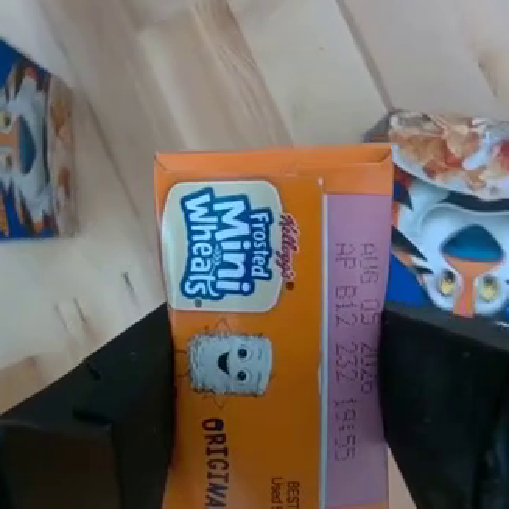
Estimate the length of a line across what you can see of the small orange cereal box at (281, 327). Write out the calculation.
True size ≈ 3.6 cm
Endpoints: (170, 327), (379, 327)
Size in the image = 379 - 170 = 209 px
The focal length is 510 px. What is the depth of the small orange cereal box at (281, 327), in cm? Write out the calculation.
Distance from the camera = focal length * true size / size in the image = 510 * 3.6 / 209 = 8.8 cm
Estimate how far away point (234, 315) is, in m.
0.085
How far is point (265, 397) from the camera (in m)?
0.085
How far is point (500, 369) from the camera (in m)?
0.062
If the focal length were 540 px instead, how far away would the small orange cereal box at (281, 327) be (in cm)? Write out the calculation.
Distance from the camera = focal length * true size / size in the image = 540 * 3.6 / 209 = 9.3 cm
